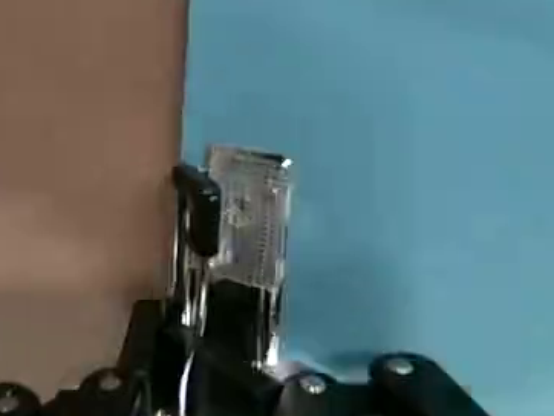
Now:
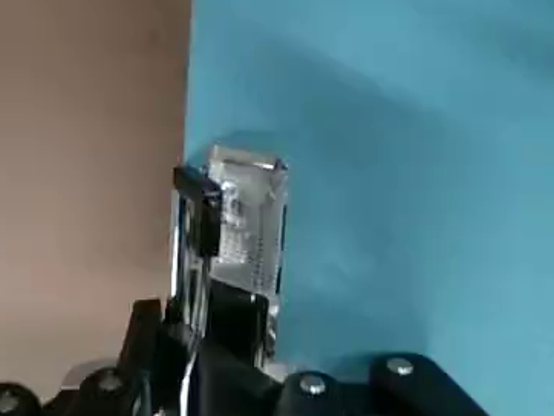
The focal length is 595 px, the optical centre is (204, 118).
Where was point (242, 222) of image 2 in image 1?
moved
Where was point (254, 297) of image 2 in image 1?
moved
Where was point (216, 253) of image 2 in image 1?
moved
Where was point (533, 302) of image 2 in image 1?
out of view
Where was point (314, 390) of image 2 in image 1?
on the gripper
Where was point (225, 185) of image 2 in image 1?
moved
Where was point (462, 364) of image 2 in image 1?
out of view
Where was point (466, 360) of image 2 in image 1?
out of view
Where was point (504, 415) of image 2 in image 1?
out of view
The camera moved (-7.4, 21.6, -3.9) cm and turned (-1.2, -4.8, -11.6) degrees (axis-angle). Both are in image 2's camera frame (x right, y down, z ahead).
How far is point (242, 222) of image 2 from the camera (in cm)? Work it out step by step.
Match in image 1: it moved, so can't triangulate
Estimated depth ≈ 15.6 cm
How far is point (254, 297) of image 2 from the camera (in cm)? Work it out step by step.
Match in image 1: it moved, so can't triangulate
Estimated depth ≈ 15.5 cm
